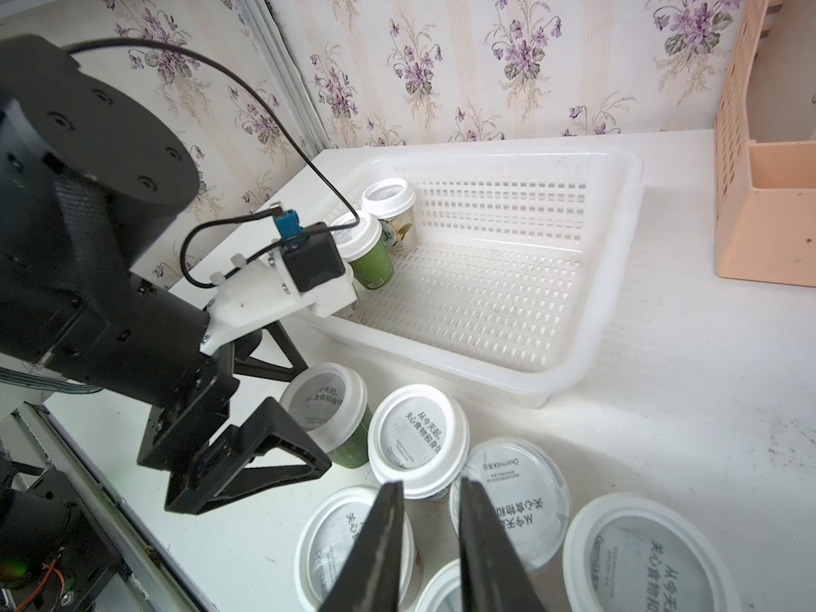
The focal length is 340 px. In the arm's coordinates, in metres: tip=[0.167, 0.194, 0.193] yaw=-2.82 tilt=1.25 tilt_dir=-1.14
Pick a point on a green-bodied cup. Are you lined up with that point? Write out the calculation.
Green-bodied cup: at (324, 395)
Spot straight below the gripper: (508, 593)
Gap right in the image: about -0.127 m
Gap up in the image: about 0.118 m
Image right, in the arm's axes = (cos(yaw), sin(yaw)) = (cos(-2.82), sin(-2.82)) = (-0.949, -0.316)
Image up, in the arm's axes = (-sin(yaw), cos(yaw)) = (0.316, -0.949)
Move = gap right * image right + gap up * image up = -0.127 * (-0.949, -0.316) + 0.118 * (0.316, -0.949) = (0.158, -0.072) m
Target = tip + move = (0.167, 0.194) + (0.158, -0.072) = (0.325, 0.122) m
Length of the move = sqrt(0.158^2 + (-0.072)^2) = 0.174 m
Lined up (within 0.02 m)? 0.174 >= 0.02, so no
